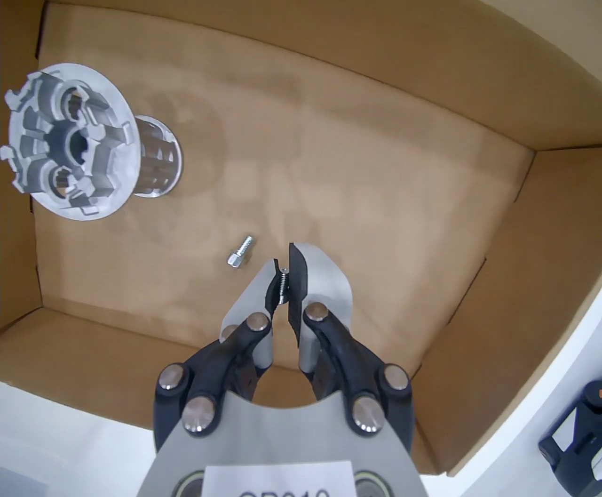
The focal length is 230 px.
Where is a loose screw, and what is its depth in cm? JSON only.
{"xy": [240, 252], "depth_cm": 14.7}
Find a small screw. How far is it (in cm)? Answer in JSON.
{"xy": [282, 289], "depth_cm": 11.1}
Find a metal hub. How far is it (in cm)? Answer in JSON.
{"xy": [70, 140], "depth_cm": 8.3}
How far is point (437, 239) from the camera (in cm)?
15.3
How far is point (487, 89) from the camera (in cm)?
9.6
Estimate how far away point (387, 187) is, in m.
0.14
